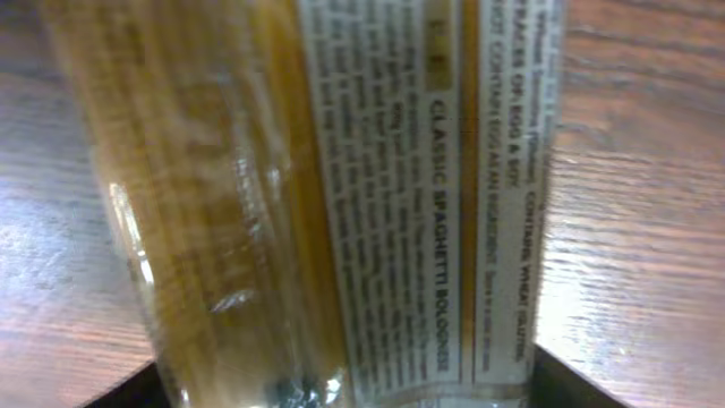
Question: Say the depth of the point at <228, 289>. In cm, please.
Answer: 6.5

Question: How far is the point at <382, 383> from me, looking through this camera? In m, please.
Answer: 0.067

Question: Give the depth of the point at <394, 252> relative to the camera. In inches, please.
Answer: 2.5

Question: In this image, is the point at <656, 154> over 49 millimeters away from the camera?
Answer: yes

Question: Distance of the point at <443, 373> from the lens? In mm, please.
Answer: 69

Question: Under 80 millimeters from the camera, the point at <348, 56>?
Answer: yes

